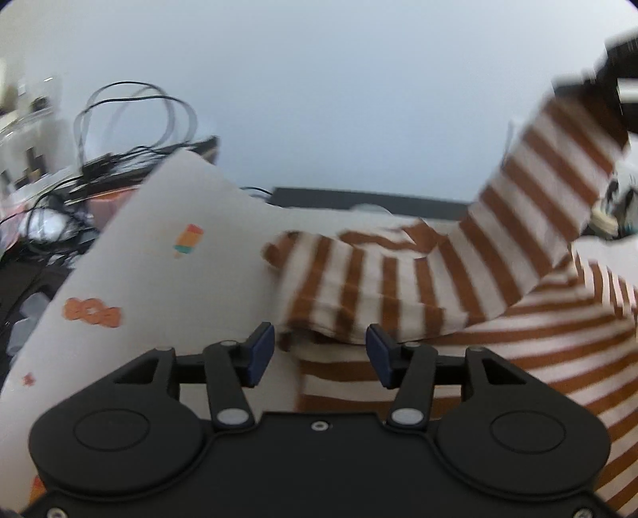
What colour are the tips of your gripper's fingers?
Dark blue
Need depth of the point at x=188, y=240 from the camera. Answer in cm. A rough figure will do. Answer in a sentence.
From the viewpoint of this photo, the point at x=188, y=240 is 32 cm away.
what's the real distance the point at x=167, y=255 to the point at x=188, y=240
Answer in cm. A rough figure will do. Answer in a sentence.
The vector from the point at x=167, y=255 to the point at x=188, y=240 has a length of 3 cm.
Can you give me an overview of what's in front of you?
A brown and white striped cloth lies bunched on a pale surface with small printed pictures, and part of it is lifted up at the right by something dark. My black gripper is at the bottom of the view. Behind are a plain pale wall and a tangle of black cables on the left.
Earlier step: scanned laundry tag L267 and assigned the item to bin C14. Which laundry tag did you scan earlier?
I scanned laundry tag L267.
